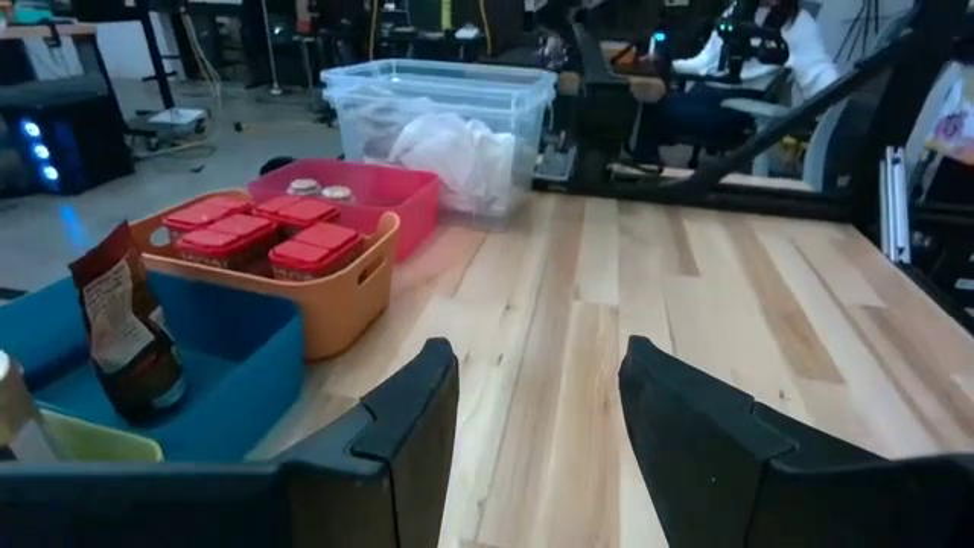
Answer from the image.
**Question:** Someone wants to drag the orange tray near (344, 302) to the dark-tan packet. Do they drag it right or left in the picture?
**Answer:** Left

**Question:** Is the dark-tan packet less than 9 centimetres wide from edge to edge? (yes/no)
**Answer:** Yes

